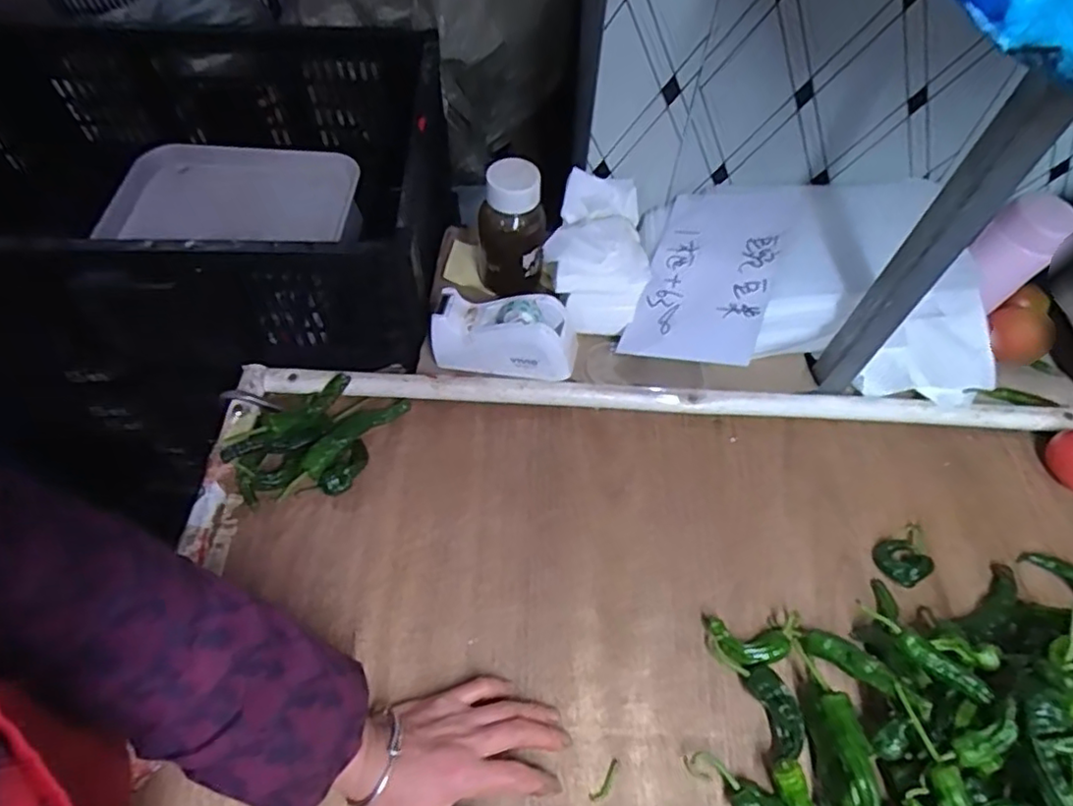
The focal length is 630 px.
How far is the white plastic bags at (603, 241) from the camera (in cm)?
68.9
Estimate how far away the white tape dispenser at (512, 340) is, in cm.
64.3
